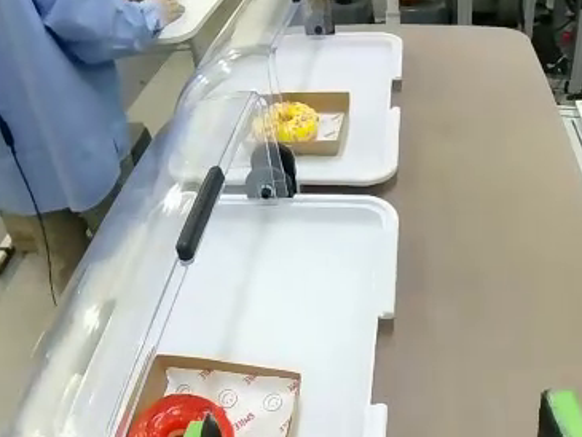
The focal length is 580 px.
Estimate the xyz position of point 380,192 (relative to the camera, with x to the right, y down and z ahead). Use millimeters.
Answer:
(111, -33, 718)

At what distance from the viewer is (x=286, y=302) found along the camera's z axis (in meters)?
0.589

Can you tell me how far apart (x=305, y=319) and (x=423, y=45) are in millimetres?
676

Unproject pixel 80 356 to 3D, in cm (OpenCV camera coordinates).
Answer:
(-14.2, 9.1, 36.4)

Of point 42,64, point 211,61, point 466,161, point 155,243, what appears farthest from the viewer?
point 42,64

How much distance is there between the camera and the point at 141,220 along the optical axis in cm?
46.3

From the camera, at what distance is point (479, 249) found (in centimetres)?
62.7

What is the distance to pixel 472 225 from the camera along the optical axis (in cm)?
65.7

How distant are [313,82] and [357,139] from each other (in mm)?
191

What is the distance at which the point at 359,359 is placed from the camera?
20.73 inches

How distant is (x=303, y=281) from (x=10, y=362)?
58.92 inches

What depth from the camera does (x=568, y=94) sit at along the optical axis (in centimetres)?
251.4

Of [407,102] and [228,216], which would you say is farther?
[407,102]

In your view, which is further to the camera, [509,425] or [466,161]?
[466,161]

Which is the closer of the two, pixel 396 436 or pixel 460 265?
pixel 396 436

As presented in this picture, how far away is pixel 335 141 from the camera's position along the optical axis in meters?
0.766

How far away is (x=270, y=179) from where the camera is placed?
2.160 ft

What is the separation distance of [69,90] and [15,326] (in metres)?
1.226

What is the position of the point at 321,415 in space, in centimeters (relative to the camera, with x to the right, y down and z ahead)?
(2.5, 17.3, 48.8)

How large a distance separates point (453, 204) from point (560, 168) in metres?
0.178

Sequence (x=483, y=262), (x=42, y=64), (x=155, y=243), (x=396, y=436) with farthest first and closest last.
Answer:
(x=42, y=64) → (x=483, y=262) → (x=396, y=436) → (x=155, y=243)

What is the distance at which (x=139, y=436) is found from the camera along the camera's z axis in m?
0.450

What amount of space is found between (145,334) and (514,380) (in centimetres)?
33.6
